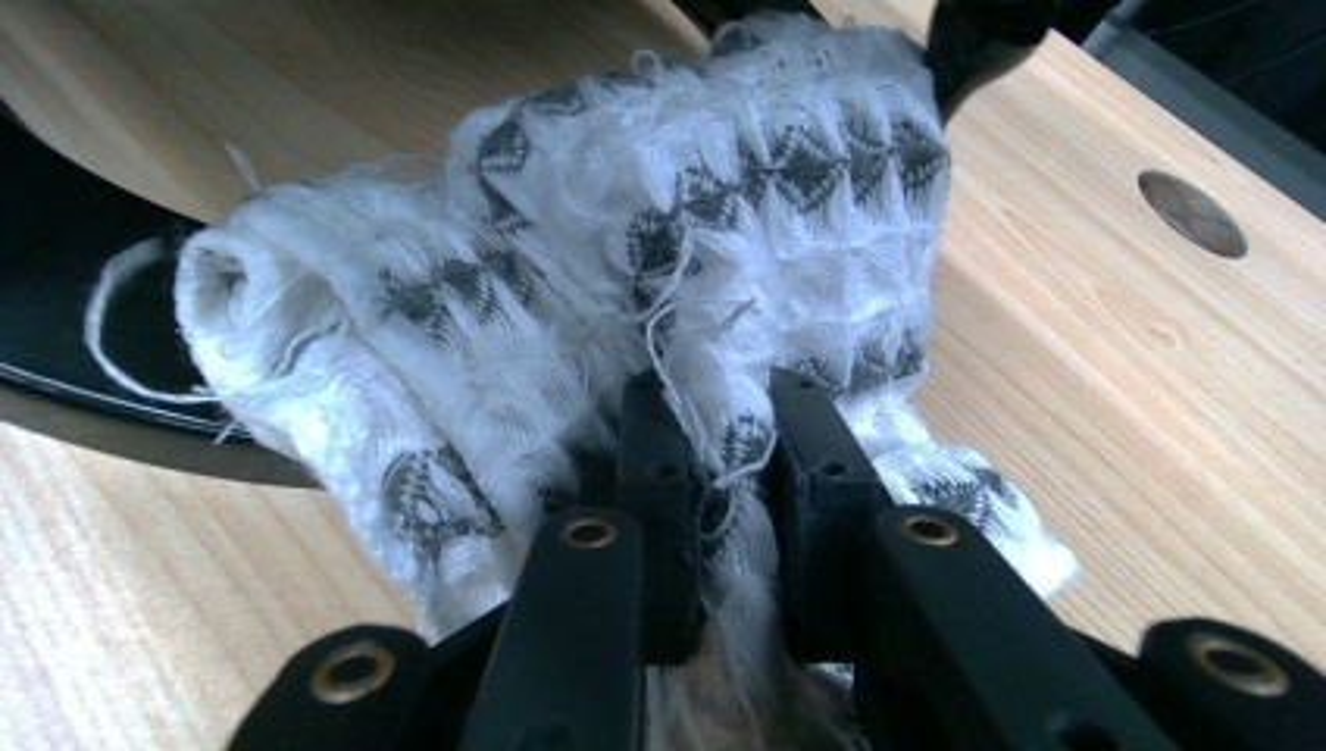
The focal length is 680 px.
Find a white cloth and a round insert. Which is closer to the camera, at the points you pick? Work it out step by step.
White cloth: pixel (627, 267), depth ~ 9.5 cm
Round insert: pixel (1189, 214), depth ~ 27.0 cm
Comparison: 9.5 < 27.0
Closer to the camera: white cloth
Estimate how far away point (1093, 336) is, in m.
0.200
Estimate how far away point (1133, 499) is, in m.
0.165
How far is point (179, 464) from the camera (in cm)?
10.4
